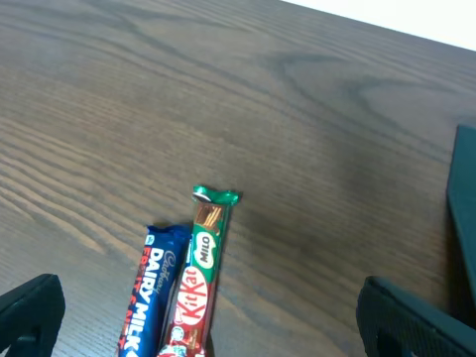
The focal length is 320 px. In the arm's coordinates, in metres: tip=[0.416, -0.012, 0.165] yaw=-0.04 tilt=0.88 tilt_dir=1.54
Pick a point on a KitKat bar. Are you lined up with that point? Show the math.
KitKat bar: at (188, 328)
Going straight down, the gripper lands at: (208, 312)
Error right in the image ≈ -0.015 m
Error up in the image ≈ -0.012 m
Image right, in the arm's axes = (cos(yaw), sin(yaw)) = (cos(-0.04), sin(-0.04)) = (0.999, -0.040)
Image up, in the arm's axes = (-sin(yaw), cos(yaw)) = (0.040, 0.999)
Move = error right × image right + error up × image up = -0.015 × (0.999, -0.040) + (-0.012) × (0.040, 0.999) = (-0.015, -0.011) m
New position = tip + move = (0.416, -0.012) + (-0.015, -0.011) = (0.401, -0.023) m
Distance to move = √((-0.015)² + (-0.011)²) = 0.019 m
Lined up (within 0.02 m)? 0.019 < 0.02, so yes
